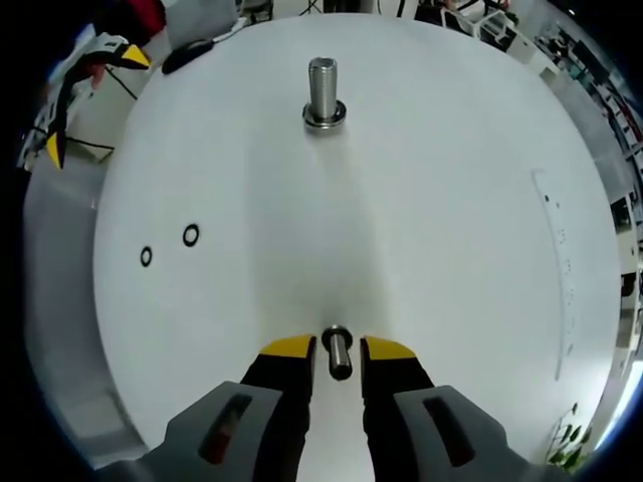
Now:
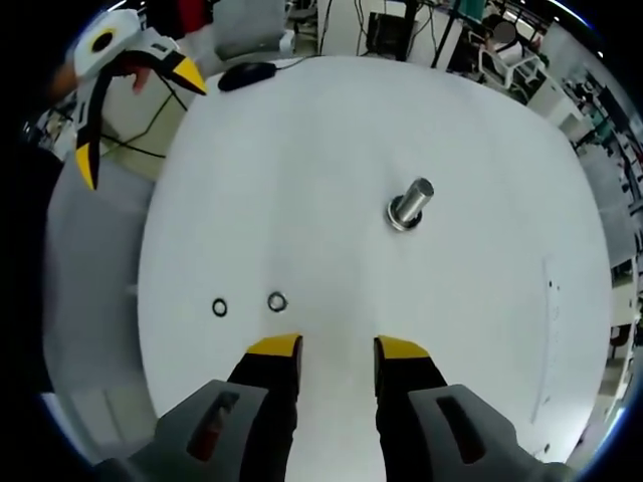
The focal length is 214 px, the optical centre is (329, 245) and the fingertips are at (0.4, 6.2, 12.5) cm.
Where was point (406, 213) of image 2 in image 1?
[322, 107]
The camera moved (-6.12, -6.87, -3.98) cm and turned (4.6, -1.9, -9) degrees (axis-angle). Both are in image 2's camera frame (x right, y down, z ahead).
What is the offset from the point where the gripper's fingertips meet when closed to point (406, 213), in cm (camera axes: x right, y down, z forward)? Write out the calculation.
Match in image 1: (322, 107)
Lens distortion: too large to triangulate
Estimated depth ≈ 18.1 cm
Right of the camera ≈ 6.9 cm
Down from the camera ≈ -2.9 cm
Offset = (right, down, depth) − fingertips = (6.9, -2.9, 18.1) − (0.4, 6.2, 12.5) = (6.5, -9.1, 5.6) cm
Between the fingers? no
